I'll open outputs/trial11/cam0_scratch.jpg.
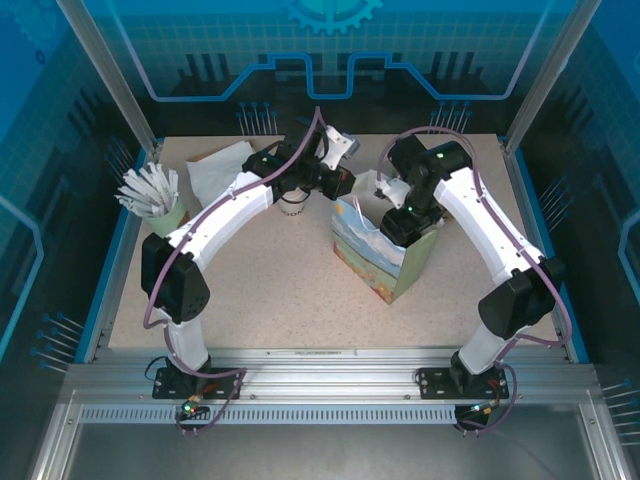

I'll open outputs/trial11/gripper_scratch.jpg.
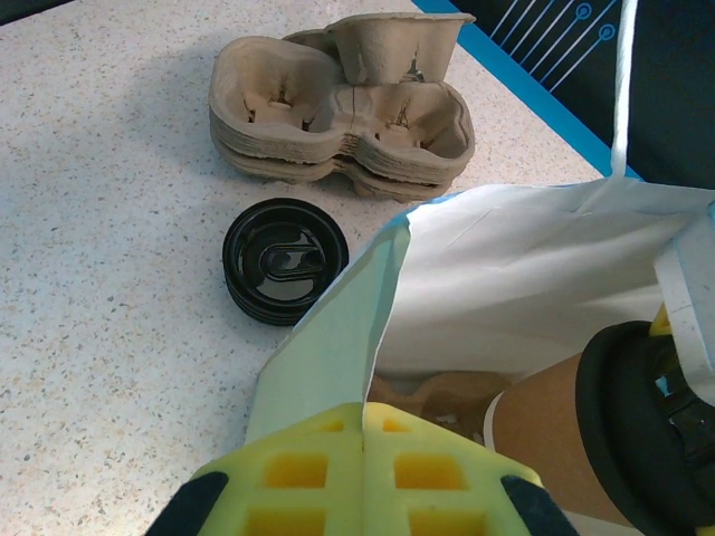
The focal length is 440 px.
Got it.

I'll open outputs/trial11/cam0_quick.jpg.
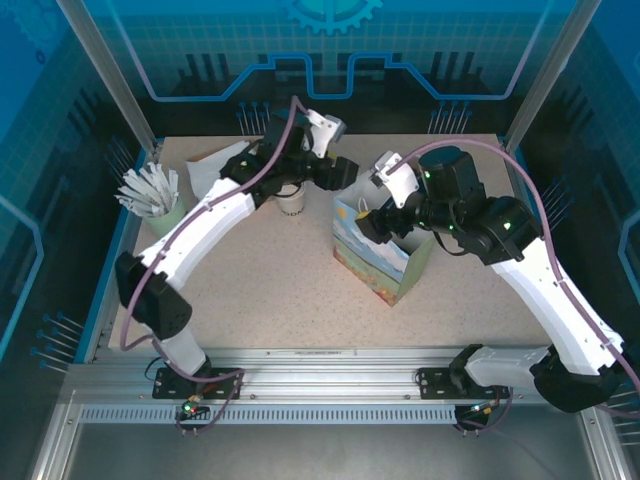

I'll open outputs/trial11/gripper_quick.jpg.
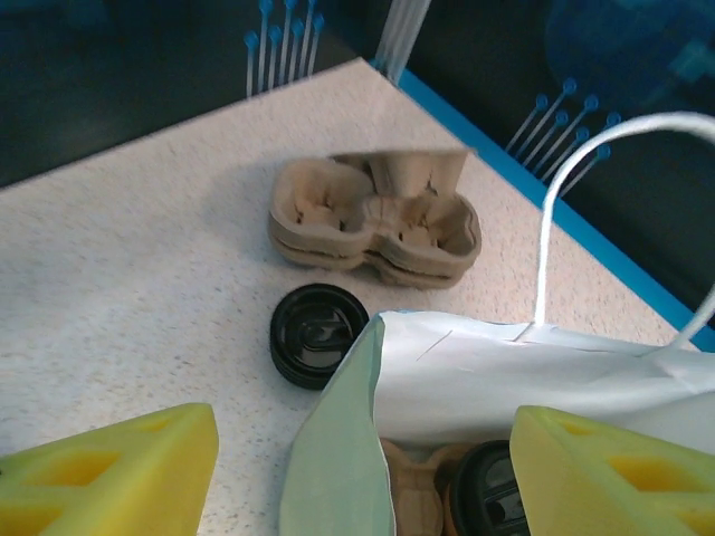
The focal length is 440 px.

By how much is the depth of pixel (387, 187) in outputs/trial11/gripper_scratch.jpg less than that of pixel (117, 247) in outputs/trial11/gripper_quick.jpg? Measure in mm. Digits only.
69
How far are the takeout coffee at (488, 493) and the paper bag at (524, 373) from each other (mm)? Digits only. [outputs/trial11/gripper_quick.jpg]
119
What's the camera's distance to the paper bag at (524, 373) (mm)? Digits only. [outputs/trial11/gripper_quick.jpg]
225
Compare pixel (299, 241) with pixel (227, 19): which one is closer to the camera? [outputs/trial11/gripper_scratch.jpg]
pixel (299, 241)
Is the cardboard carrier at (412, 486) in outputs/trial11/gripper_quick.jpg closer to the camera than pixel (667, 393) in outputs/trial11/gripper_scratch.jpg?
no
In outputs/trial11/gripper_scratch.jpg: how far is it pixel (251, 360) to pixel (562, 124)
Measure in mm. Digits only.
493
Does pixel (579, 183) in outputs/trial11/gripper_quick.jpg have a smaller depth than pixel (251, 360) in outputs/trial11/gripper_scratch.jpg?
no
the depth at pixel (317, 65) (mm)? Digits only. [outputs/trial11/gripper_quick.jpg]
647
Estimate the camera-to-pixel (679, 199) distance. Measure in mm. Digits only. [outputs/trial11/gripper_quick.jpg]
552
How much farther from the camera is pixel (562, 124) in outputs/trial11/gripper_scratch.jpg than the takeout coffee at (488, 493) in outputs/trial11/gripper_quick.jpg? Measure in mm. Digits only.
273
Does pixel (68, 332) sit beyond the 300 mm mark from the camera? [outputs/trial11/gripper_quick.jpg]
yes
